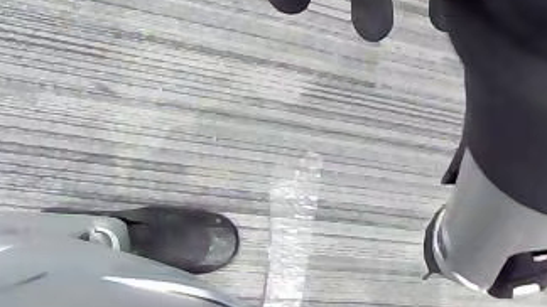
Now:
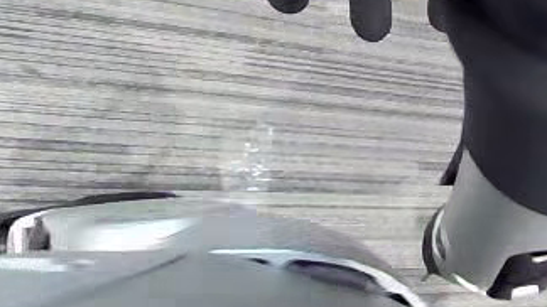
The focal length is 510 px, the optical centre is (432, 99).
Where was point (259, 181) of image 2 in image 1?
[305, 209]
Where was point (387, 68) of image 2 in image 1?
[432, 106]
